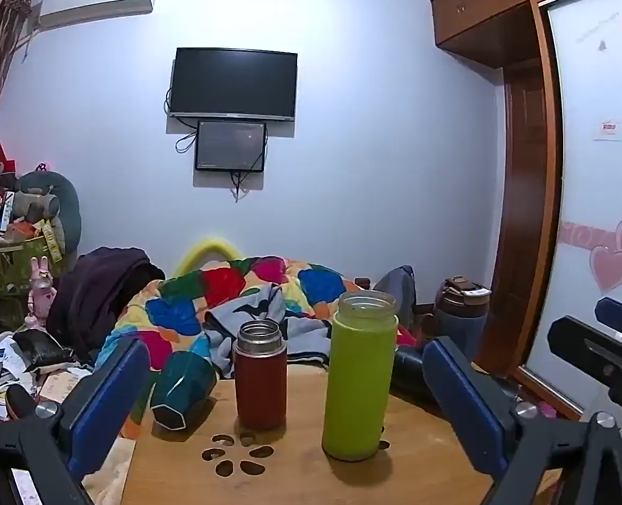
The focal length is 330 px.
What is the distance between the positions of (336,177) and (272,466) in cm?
191.7

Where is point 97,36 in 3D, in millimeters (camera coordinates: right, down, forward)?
(-1360, -1414, 1451)

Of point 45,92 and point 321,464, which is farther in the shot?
point 45,92

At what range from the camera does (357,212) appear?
7.056 ft

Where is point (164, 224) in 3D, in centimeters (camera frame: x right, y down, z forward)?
(-88.9, -16.7, 185.8)

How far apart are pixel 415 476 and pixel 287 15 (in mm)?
2321

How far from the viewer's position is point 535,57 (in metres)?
1.71

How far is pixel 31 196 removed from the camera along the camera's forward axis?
1393mm

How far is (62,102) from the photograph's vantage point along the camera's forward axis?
4.890 ft

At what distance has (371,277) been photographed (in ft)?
7.49

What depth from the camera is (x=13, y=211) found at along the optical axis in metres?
1.30

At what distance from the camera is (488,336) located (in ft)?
7.22

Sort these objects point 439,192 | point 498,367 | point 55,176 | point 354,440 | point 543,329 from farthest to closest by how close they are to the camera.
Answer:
point 439,192 → point 498,367 → point 55,176 → point 543,329 → point 354,440

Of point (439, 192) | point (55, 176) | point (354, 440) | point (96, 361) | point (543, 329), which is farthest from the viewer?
point (439, 192)

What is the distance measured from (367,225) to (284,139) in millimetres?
785

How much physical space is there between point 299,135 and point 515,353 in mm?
1799

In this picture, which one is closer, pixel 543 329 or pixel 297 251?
pixel 543 329

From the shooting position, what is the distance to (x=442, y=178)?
2.26m

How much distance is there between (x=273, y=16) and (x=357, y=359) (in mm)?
2185

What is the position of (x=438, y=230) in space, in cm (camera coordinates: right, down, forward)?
(95.8, -15.9, 234.2)

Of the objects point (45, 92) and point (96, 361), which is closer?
point (96, 361)

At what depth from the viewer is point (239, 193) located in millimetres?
1939

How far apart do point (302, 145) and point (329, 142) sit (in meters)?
0.18
